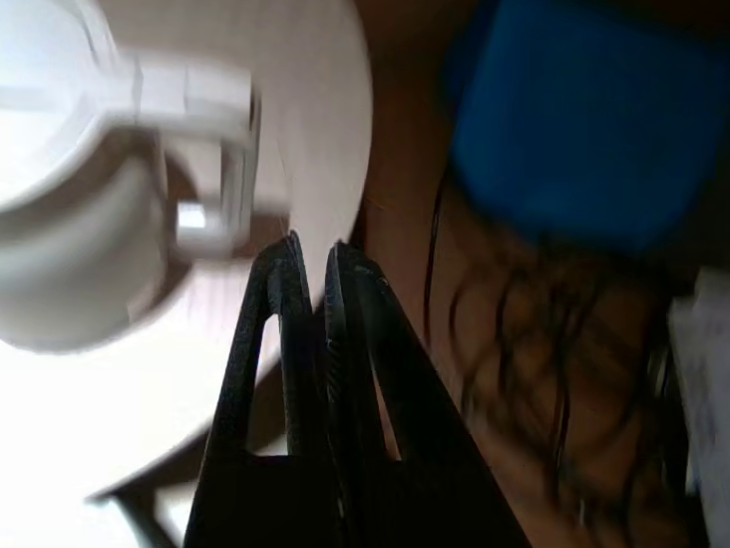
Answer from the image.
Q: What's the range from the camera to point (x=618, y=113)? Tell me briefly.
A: 0.734 meters.
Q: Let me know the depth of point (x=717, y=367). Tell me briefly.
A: I'd say 0.668 meters.
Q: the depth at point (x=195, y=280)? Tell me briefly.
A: That's 0.403 meters.
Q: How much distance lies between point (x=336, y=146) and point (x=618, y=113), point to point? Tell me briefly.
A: 0.406 meters
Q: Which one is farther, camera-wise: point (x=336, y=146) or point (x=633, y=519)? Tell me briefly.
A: I think point (x=633, y=519).
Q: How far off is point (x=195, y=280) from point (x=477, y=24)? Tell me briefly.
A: Best guess: 0.493 meters.
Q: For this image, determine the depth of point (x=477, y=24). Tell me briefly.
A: It's about 0.739 meters away.
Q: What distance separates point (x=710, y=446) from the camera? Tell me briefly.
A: Roughly 0.650 meters from the viewpoint.
